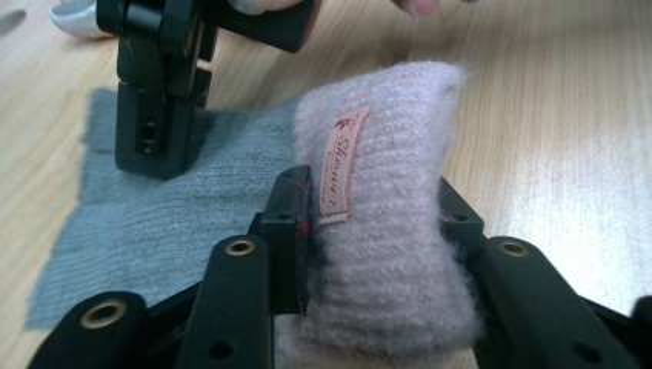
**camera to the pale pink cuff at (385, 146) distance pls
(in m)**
About 0.082 meters

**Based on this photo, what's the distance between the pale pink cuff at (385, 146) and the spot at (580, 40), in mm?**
About 125 millimeters

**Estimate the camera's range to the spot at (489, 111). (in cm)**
About 13.5 centimeters

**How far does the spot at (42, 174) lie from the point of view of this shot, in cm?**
About 18.0 centimeters

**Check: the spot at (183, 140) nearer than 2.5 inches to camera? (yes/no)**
No

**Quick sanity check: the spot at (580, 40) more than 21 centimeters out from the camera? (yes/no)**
No

